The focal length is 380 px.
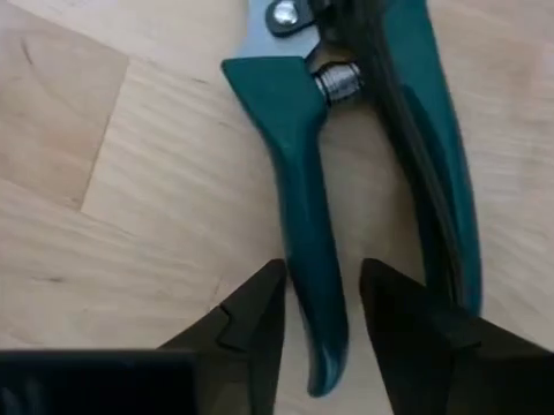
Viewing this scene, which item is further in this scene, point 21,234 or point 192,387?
point 21,234

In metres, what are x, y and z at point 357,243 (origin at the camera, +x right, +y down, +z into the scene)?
(0.023, 0.010, 0.106)

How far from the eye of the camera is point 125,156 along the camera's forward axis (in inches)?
4.16

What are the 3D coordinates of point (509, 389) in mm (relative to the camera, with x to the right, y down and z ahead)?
(29, 22, 44)

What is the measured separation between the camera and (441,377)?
0.198ft

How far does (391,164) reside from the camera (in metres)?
0.101

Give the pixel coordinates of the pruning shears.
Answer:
(304, 164)

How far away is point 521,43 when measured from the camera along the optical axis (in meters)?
0.094

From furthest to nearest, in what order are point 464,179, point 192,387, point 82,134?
point 82,134 > point 464,179 > point 192,387

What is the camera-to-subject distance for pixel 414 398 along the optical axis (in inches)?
2.78

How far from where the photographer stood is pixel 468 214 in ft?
0.281

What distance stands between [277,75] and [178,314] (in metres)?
0.075

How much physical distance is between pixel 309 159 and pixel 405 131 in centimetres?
2.3

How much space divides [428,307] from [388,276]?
0.061ft

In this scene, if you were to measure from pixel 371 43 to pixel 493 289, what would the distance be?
0.077m

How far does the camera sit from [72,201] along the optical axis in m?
0.109

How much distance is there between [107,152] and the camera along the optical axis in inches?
4.16

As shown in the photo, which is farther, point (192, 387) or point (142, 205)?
point (142, 205)
